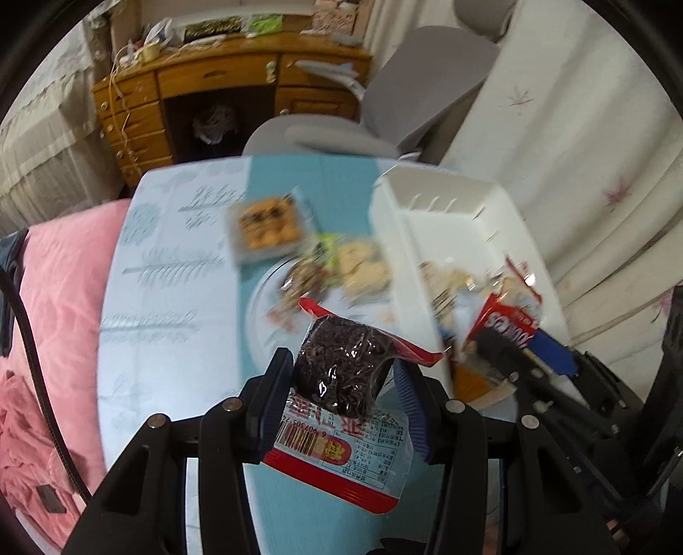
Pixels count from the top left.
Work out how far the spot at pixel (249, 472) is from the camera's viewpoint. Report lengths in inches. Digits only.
8.5

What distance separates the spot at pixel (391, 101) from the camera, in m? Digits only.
0.599

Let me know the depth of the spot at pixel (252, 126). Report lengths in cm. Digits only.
126.8

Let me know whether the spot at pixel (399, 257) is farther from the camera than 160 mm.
yes

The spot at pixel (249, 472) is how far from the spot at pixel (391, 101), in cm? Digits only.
85.8

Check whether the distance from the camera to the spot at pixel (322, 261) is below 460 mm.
yes

